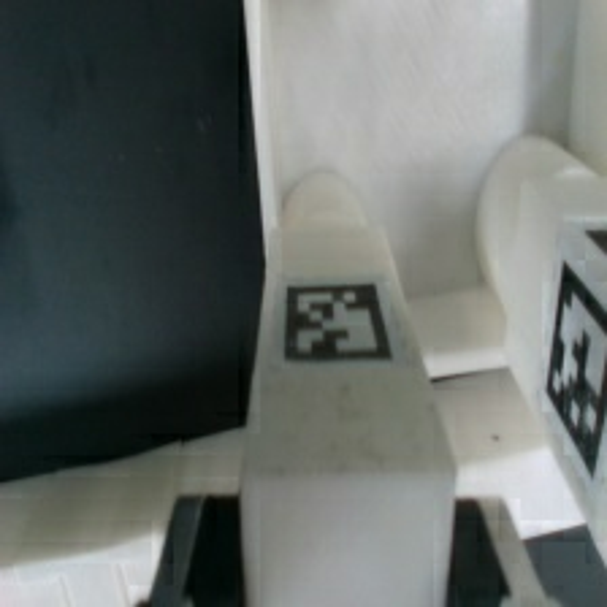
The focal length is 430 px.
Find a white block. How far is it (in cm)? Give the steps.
Location: (348, 480)
Opposite edges: (250, 418), (437, 418)
Span in the image = 437 - 250 = 187 px
Real span ≈ 3.0 cm
Depth = focal length × real span / span in the image = 430 × 3.0 / 187 = 6.9 cm
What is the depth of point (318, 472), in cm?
6.4
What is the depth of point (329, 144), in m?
0.140
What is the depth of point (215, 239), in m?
0.148
